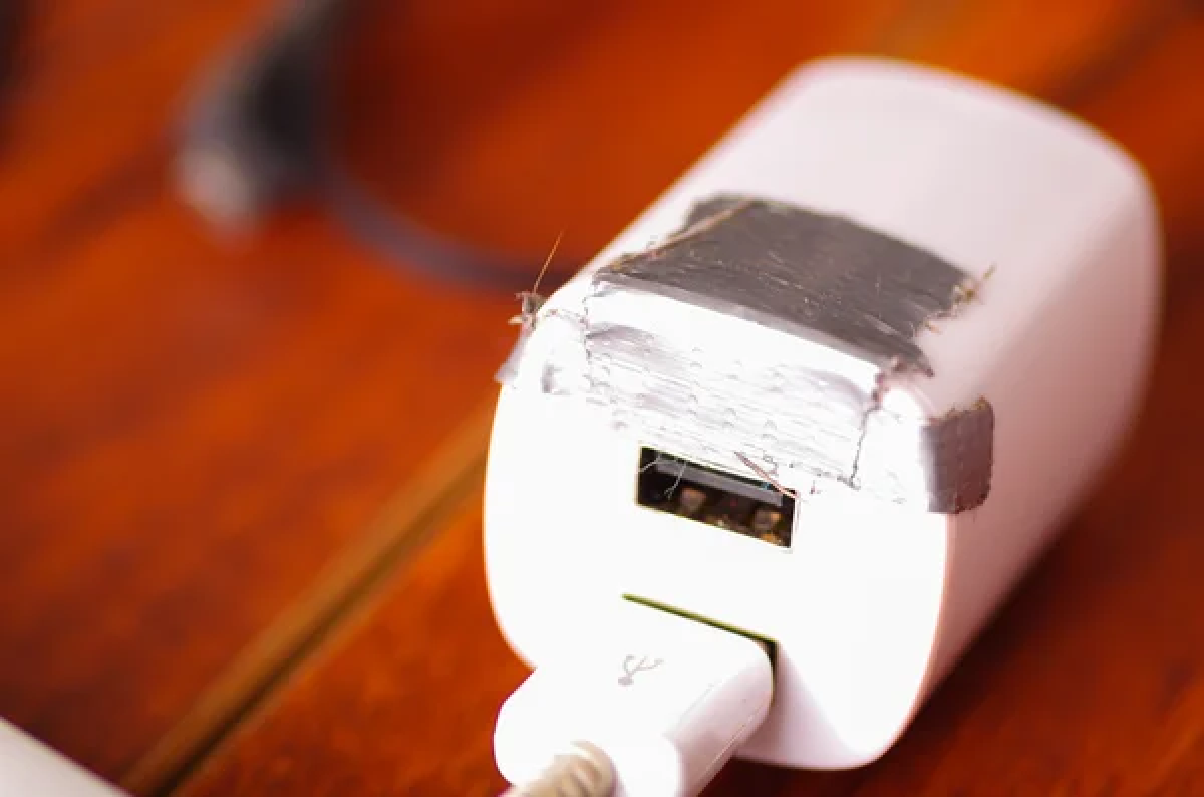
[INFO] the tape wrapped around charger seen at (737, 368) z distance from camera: 194 mm
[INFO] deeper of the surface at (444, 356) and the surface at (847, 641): the surface at (444, 356)
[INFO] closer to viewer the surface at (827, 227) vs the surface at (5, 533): the surface at (827, 227)
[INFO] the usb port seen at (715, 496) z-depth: 205 mm
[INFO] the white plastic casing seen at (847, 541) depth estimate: 196 mm
